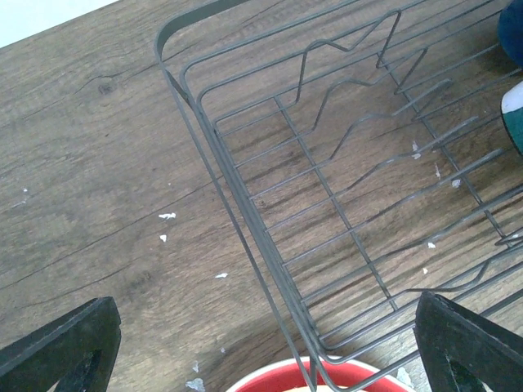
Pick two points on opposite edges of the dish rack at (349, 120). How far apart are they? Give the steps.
True span ≈ 28.8 cm
Opposite edges: (232, 220), (502, 94)
Apparent span = √((502 − 232)² + (220 − 94)²) = 298 px
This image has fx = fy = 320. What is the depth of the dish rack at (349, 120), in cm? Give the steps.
Distance = focal length × true span / apparent span = 320 × 28.8 / 298 = 30.9 cm
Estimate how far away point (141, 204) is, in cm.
28.5
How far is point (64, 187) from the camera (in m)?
0.288
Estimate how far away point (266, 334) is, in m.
0.260
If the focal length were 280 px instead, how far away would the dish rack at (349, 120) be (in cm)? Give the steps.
Distance = focal length × true span / apparent span = 280 × 28.8 / 298 = 27.1 cm
